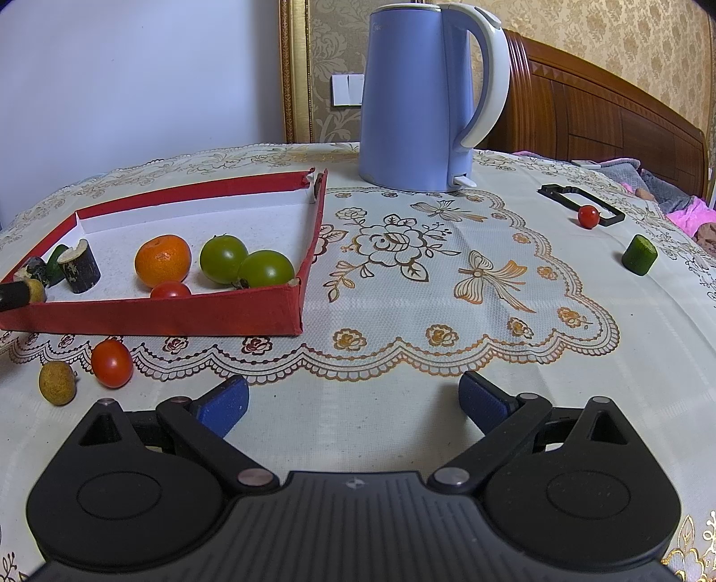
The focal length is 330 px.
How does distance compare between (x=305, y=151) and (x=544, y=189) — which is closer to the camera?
(x=544, y=189)

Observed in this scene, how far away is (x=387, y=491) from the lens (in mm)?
53

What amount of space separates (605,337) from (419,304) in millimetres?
132

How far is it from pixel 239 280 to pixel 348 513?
160 millimetres

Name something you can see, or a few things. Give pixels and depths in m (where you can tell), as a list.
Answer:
- blue kettle (421, 99): 0.309 m
- red cherry tomato (587, 216): 0.301 m
- yellow-brown fruit (57, 383)
- tray (179, 320): 0.172 m
- lace cloth (448, 278)

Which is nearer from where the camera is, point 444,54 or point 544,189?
point 444,54

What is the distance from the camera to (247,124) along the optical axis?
0.832 meters

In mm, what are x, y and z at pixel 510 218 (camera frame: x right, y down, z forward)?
(162, -82, 314)

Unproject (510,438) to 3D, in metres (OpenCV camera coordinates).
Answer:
(0.037, 0.033, 0.067)

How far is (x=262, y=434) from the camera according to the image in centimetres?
13.7

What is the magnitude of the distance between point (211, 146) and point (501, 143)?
33.99 inches

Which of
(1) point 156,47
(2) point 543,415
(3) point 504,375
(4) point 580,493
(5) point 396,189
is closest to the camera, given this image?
(4) point 580,493

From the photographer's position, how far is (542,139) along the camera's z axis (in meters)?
0.849

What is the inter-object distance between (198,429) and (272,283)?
11.7cm

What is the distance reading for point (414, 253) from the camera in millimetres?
254

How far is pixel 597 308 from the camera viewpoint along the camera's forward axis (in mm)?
200

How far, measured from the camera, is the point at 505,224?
300 millimetres

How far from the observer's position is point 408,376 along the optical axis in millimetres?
162
